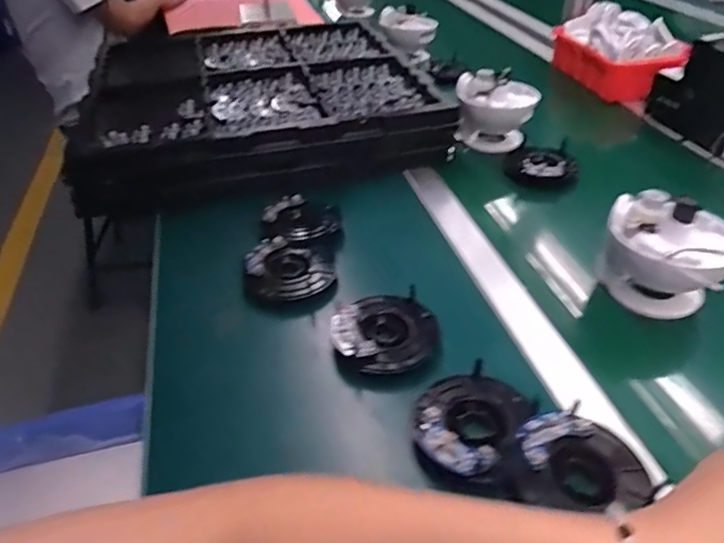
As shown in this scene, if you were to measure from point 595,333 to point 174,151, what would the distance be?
25.48 inches

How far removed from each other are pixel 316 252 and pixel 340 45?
59.9cm

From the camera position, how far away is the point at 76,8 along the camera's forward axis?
1234 millimetres

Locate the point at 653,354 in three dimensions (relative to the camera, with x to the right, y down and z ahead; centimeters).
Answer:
(40.7, 11.6, 77.7)

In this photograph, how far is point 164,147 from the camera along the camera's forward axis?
2.306ft

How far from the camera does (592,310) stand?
820 millimetres

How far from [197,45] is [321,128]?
493 mm

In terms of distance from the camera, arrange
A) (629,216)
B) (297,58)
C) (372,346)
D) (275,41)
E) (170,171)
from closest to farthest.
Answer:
(372,346), (629,216), (170,171), (297,58), (275,41)

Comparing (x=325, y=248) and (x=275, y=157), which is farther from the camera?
(x=275, y=157)

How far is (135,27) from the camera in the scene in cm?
121.5

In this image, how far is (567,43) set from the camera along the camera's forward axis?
1.076 m

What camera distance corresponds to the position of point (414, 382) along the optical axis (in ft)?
1.671

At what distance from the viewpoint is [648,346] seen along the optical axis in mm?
762

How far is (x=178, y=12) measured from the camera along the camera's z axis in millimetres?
1796

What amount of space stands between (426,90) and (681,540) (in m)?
0.718

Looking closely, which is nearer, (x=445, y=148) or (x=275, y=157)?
(x=275, y=157)

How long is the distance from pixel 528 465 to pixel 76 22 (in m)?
1.336

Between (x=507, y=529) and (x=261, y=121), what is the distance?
0.669m

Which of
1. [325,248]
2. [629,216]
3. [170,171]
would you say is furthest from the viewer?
[170,171]

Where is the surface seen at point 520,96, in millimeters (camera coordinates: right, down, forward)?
(238, -264, 837)

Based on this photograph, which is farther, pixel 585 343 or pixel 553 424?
pixel 585 343

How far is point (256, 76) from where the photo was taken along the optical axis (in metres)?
0.891

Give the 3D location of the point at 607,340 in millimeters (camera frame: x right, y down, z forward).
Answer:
(353, 100, 799)
